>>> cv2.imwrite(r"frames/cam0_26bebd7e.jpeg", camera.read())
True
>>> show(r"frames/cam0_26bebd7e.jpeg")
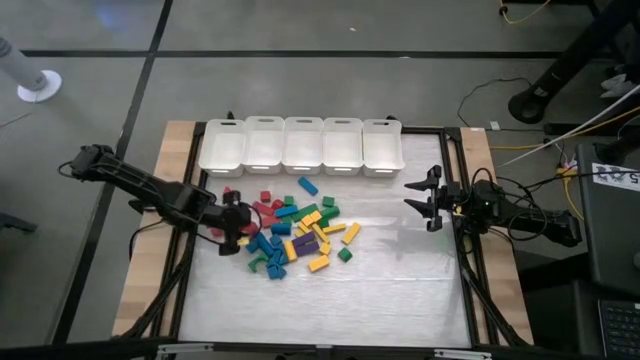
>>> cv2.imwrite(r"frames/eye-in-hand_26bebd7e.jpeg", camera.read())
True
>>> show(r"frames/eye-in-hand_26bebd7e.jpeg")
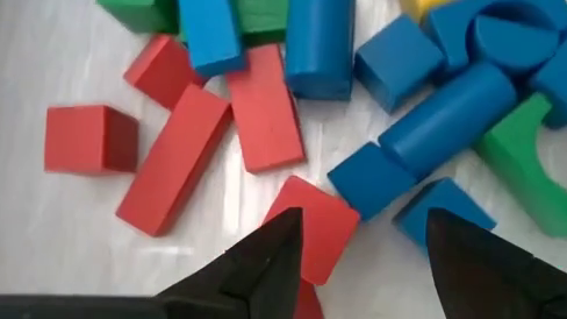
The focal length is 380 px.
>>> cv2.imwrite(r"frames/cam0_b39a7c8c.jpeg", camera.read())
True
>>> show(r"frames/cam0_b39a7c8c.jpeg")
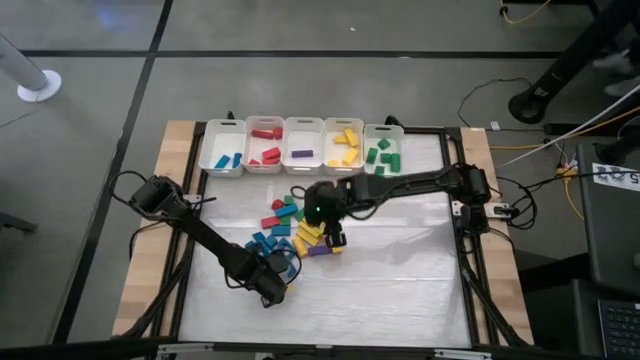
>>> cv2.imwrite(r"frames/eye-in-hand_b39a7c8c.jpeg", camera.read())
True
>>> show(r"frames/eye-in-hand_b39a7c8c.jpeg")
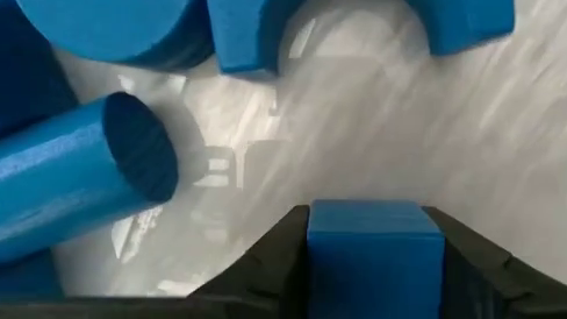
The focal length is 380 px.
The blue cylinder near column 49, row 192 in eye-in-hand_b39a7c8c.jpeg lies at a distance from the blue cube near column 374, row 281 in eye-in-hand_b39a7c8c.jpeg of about 7.2 cm.
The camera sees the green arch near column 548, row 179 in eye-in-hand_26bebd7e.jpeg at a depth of 14.9 cm.
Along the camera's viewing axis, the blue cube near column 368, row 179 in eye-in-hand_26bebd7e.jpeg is 17.3 cm out.
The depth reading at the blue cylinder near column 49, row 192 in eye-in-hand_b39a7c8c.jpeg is 8.3 cm.
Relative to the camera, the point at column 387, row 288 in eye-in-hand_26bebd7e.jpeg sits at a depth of 18.2 cm.
